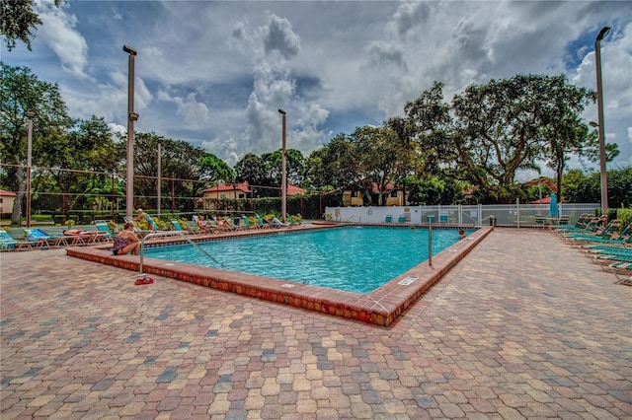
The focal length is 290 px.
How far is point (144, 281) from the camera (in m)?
5.133
